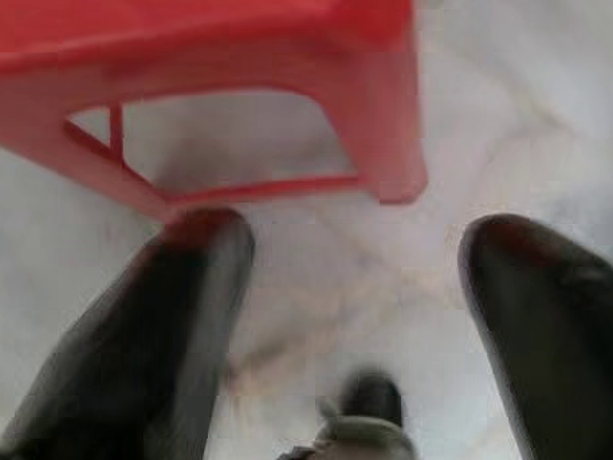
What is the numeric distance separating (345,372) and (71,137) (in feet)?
1.393

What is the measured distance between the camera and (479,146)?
630 mm

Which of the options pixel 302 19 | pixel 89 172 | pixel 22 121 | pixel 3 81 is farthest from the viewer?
pixel 89 172

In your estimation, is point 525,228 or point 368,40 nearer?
point 525,228

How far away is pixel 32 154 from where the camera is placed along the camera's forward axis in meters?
0.342

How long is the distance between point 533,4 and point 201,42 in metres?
0.556

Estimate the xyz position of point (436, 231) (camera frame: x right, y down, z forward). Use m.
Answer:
(0.154, 0.001, 0.632)

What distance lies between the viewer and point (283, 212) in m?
0.656

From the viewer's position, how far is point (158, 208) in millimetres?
543

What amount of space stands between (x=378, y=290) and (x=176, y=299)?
1.907 ft

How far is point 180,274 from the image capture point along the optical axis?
2.86 inches

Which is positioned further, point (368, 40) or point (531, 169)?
point (531, 169)

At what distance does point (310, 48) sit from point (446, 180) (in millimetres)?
441

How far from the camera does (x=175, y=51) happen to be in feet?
0.730

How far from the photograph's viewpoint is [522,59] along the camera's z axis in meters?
0.628

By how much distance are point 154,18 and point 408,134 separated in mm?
206

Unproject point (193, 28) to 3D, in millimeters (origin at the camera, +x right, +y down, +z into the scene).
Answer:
(-47, -84, 217)

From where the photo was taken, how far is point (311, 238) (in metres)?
0.650

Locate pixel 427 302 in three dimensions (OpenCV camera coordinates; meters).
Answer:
(0.141, 0.084, 0.631)

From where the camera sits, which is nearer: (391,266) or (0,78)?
(0,78)

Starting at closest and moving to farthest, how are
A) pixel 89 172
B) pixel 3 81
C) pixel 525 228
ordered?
1. pixel 525 228
2. pixel 3 81
3. pixel 89 172

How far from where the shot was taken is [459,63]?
2.085 ft

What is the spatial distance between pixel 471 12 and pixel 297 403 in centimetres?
51.7
